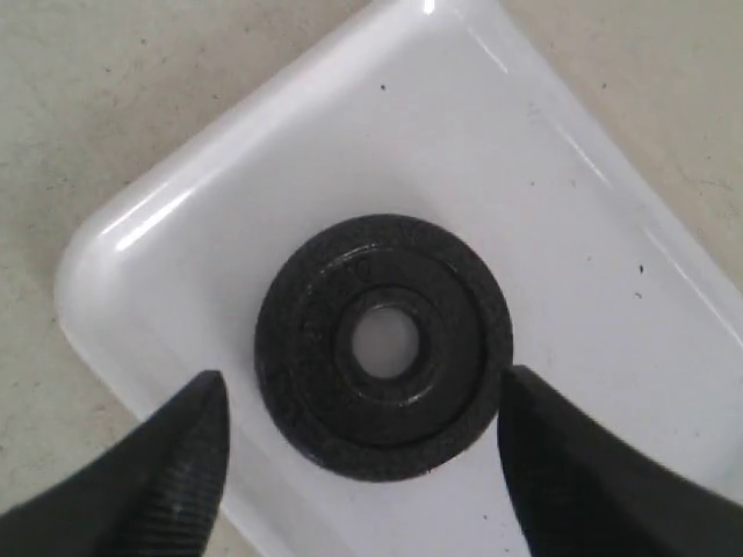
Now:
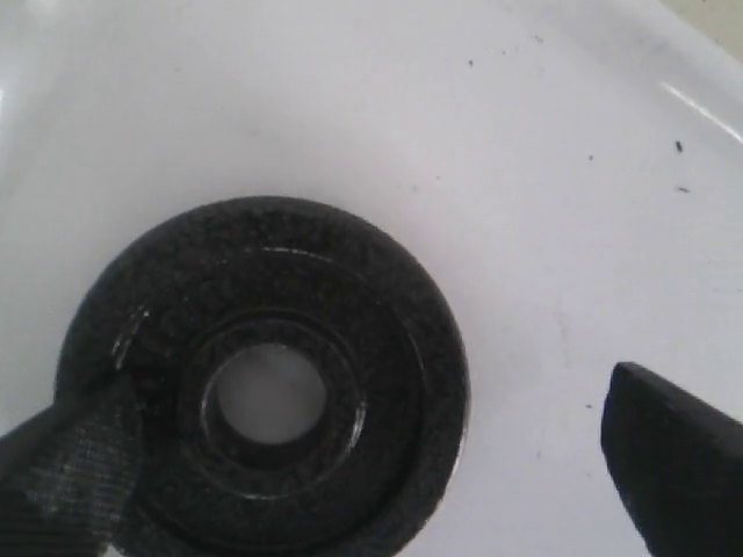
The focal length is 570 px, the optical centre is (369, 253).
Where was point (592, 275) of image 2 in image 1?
[575, 331]
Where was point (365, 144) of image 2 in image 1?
[461, 208]
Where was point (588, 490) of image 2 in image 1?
hidden
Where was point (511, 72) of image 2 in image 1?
[555, 194]
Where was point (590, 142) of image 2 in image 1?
[591, 249]
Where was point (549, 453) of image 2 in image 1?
hidden
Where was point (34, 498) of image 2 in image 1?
on the gripper
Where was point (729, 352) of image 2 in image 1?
[649, 409]
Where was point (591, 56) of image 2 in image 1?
[602, 200]
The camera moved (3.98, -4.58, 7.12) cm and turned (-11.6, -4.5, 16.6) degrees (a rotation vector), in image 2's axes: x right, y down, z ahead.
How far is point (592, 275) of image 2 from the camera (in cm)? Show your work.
Same point in image 1: (575, 331)
Lens distortion: small
Without the rotation = (575, 331) rotated by (11.6, 4.5, -16.6) degrees = (625, 146)
Shift in y = 146 - 275 = -129 px
Pixels from centre = 146 - 253 = -107 px
Depth = (focal length × move down - pixels from centre × move ahead) / shift = (570 × (-4.58) - (-107) × 7.12) / (-129) = (-2610.6 - (-761.84)) / (-129) = -1848.76 / (-129) = 14.3 cm
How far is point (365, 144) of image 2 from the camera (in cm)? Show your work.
Same point in image 1: (461, 208)
Lens distortion: small
Without the rotation = (461, 208) rotated by (11.6, 4.5, -16.6) degrees = (477, 55)
Shift in x = 477 - 365 = 112 px
Pixels from centre = 477 - 369 = 108 px
Depth = (focal length × move right - pixels from centre × move ahead) / shift = (570 × 3.98 - 108 × 7.12) / 112 = (2268.6 - 768.96) / 112 = 1499.64 / 112 = 13.4 cm
